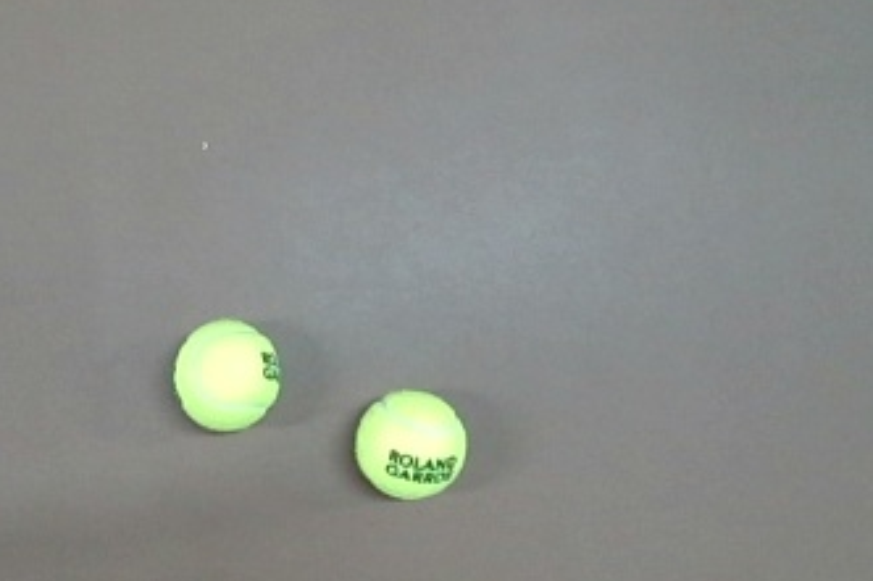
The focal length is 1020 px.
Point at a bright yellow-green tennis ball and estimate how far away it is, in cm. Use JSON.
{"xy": [224, 361], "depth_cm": 61.1}
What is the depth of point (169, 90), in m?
0.670
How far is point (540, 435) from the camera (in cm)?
66.6
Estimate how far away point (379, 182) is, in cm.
66.8
